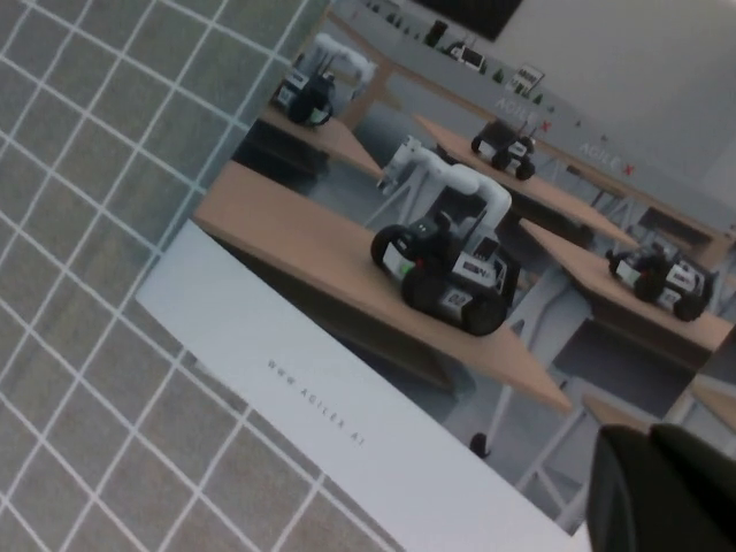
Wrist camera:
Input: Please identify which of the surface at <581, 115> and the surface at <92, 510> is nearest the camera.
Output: The surface at <581, 115> is nearer the lens.
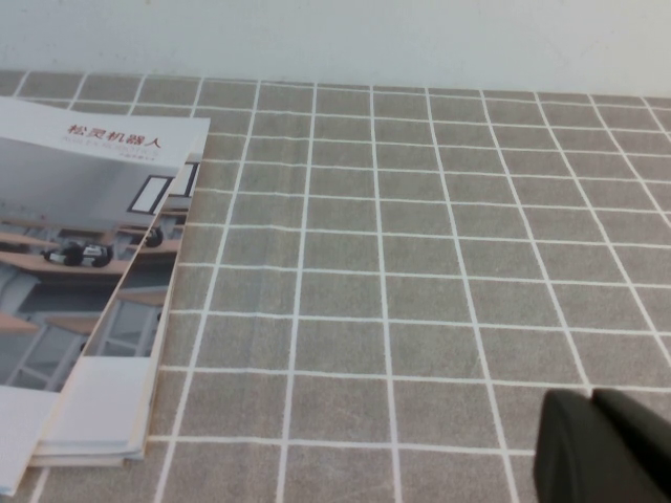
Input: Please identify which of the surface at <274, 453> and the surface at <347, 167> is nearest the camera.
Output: The surface at <274, 453> is nearer the lens.
